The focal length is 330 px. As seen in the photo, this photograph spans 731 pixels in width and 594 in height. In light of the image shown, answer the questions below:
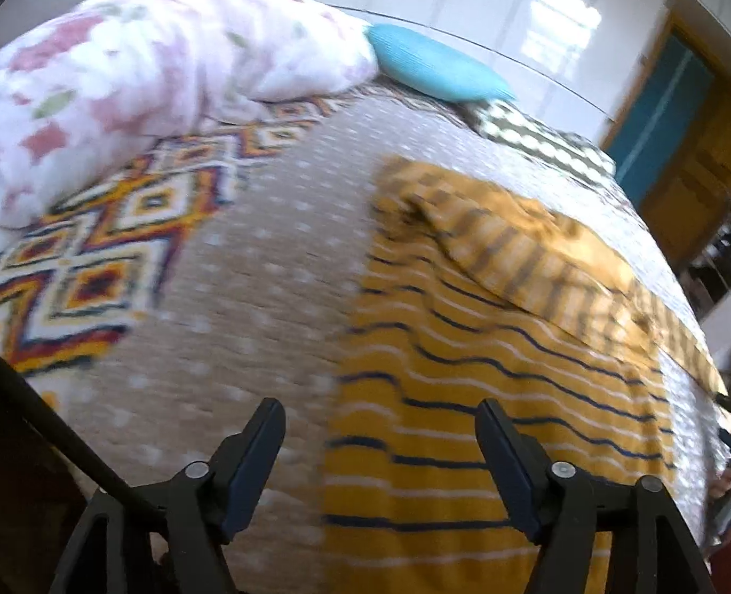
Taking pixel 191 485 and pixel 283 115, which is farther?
pixel 283 115

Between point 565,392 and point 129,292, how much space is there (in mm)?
367

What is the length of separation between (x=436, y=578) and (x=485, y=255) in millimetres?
278

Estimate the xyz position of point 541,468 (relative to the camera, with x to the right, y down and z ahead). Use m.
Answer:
(0.046, 0.044, 0.068)

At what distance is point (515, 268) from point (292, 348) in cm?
23.1

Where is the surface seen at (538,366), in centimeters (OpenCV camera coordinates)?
(14.2, 5.6, 24.0)

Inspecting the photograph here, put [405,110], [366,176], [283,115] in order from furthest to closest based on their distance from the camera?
1. [405,110]
2. [283,115]
3. [366,176]

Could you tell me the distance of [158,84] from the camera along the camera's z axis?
0.277m

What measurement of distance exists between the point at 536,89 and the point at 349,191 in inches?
80.76

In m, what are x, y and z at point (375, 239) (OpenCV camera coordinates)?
(0.009, -0.055, 0.307)

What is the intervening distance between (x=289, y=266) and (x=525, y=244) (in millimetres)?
265

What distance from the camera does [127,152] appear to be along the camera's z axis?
1.013ft

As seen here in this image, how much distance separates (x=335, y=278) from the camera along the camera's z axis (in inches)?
10.61

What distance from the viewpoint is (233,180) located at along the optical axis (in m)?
0.337

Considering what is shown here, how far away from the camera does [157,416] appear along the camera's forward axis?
0.151 metres

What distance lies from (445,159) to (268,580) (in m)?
0.568

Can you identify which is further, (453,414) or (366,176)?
(366,176)

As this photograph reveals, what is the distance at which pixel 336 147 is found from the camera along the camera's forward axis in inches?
17.23

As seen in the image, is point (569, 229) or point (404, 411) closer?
point (404, 411)

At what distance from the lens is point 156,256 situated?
24.6cm

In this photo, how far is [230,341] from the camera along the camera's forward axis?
20.3 cm

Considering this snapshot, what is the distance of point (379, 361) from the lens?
0.194 meters

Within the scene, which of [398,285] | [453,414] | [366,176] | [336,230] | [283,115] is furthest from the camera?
[283,115]
